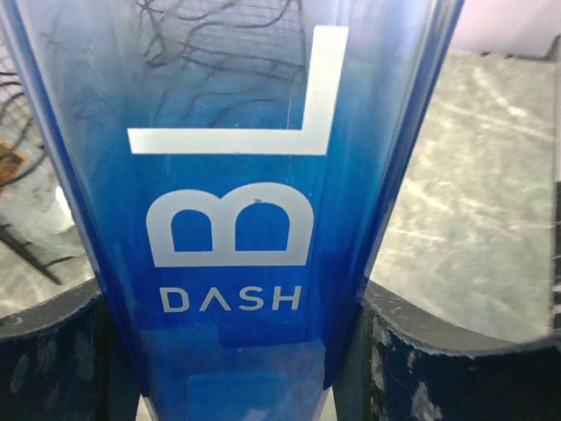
Of pixel (x=410, y=397) and pixel (x=555, y=179), the one farther from the camera is pixel (x=555, y=179).
Pixel (x=128, y=163) has a depth from the camera of 6.1 cm.
Of pixel (x=32, y=287) and pixel (x=312, y=335), the one nearer the lens is pixel (x=312, y=335).
A string stretched from pixel (x=32, y=287) to pixel (x=128, y=163) would measure 34.5 cm.
The estimated depth of pixel (x=446, y=231) from the camera is 33.5 cm.
The 3D distance between pixel (x=555, y=179) and pixel (x=459, y=231) comes to 11.3 cm.
The range from the camera to pixel (x=459, y=231) is 33.4 cm.
Pixel (x=446, y=231) and pixel (x=410, y=397) sit about 29.1 cm from each other.
